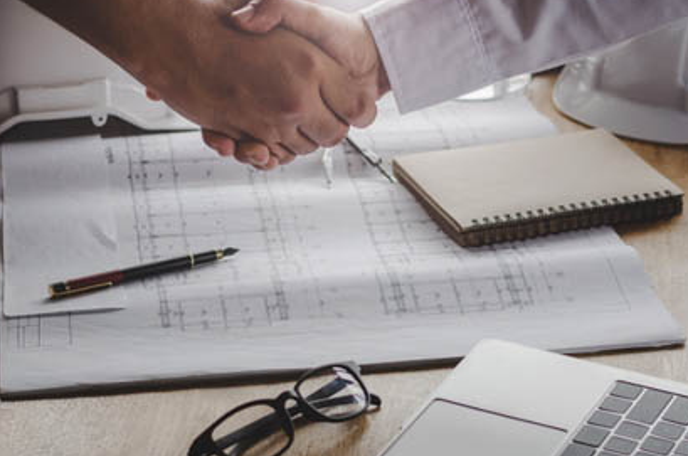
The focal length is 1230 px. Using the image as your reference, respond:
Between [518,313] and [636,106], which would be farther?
[636,106]

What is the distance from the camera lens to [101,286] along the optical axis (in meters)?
1.01

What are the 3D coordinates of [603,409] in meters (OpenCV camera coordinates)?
(0.18, 0.12, 0.84)

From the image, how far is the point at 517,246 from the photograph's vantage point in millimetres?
1095

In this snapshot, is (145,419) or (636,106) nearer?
(145,419)

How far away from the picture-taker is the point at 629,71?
4.36ft

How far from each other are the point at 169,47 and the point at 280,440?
18.7 inches

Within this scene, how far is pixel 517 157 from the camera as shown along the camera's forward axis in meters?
1.20

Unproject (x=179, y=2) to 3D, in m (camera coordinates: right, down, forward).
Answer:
(-0.16, -0.21, 1.16)

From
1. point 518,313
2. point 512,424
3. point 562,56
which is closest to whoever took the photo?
point 512,424

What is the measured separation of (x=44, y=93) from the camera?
1.26 m

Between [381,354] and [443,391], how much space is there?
0.08 metres

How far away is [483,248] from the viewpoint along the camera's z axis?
109 cm

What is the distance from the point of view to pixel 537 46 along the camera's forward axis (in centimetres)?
121

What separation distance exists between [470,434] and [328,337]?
0.58ft

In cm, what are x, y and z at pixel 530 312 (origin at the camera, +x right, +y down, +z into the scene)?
(15, 7, 99)

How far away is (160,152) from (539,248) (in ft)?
1.34

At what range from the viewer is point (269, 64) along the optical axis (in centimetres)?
123

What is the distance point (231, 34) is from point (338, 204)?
20 centimetres

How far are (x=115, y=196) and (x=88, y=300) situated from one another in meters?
0.19

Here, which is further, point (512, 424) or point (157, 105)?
point (157, 105)

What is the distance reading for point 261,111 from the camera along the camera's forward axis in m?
1.21

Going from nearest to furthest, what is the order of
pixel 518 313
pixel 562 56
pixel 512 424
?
pixel 512 424, pixel 518 313, pixel 562 56
